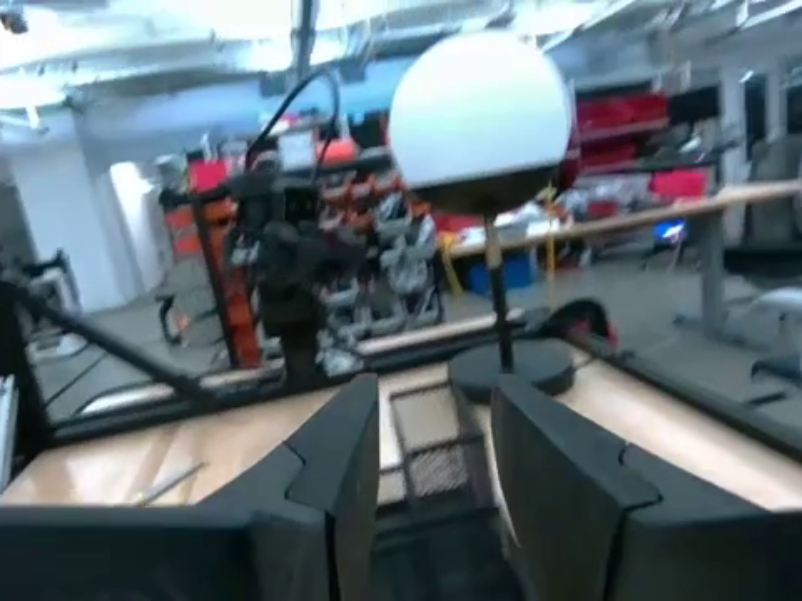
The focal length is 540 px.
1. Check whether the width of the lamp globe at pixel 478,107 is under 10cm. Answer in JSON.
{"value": false}
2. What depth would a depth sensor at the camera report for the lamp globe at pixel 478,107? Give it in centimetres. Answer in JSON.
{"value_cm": 53.3}
